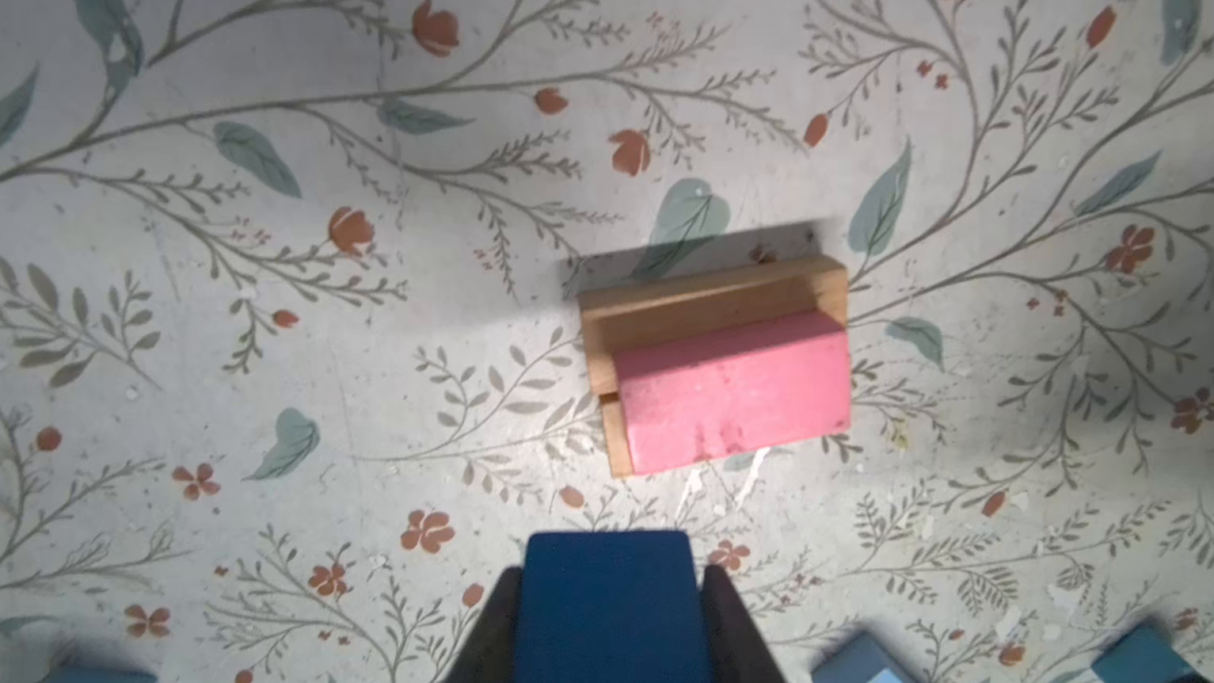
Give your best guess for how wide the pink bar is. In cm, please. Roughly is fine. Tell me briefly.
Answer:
Roughly 3 cm.
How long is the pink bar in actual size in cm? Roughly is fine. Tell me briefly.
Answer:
6 cm.
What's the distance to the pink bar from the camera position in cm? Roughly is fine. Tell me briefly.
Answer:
Around 14 cm.
